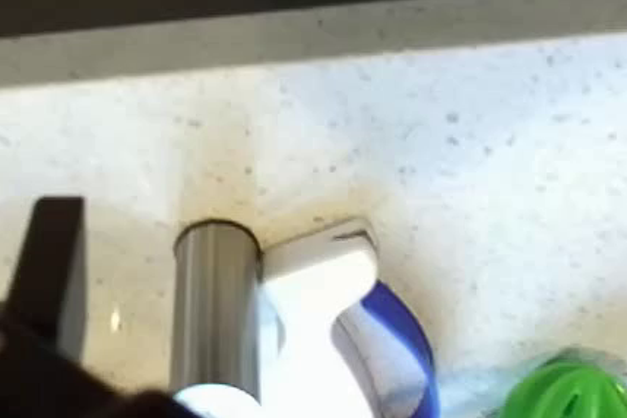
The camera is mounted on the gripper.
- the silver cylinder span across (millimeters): 29
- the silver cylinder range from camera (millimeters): 402
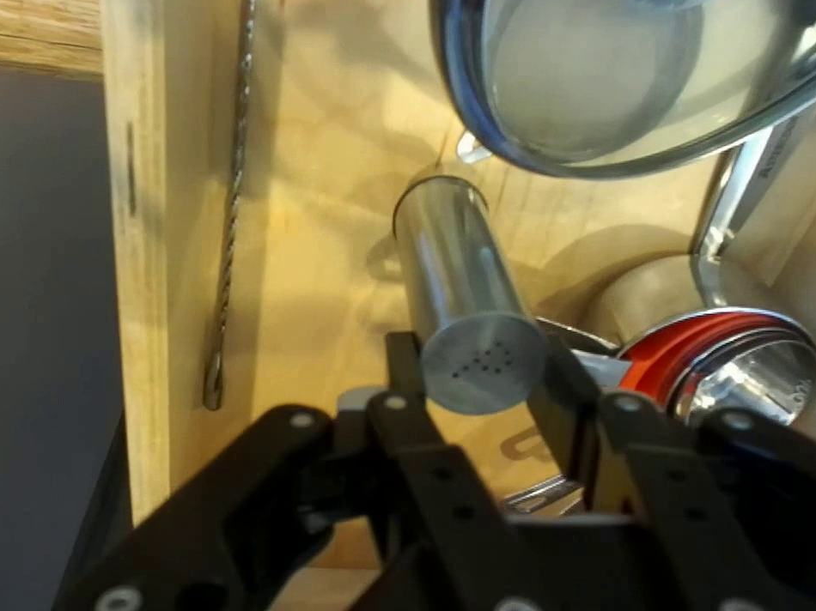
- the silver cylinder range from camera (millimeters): 159
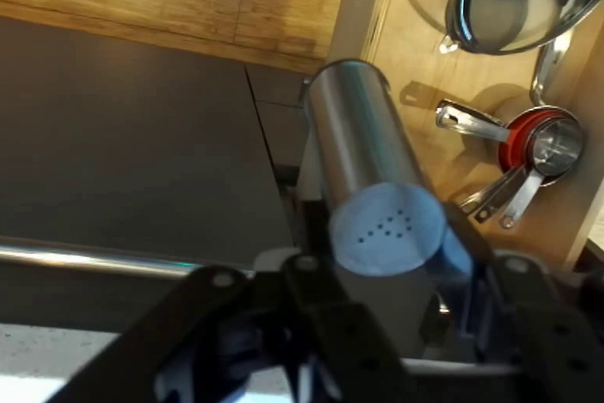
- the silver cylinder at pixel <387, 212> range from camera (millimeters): 147
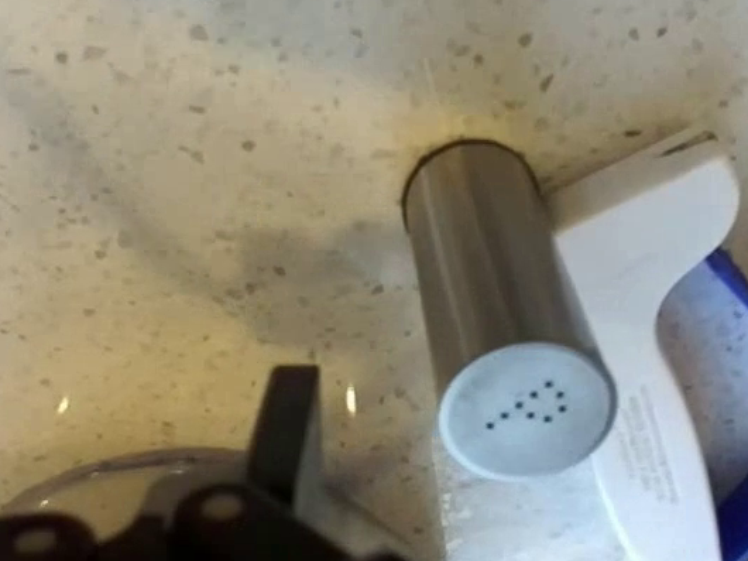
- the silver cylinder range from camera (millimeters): 183
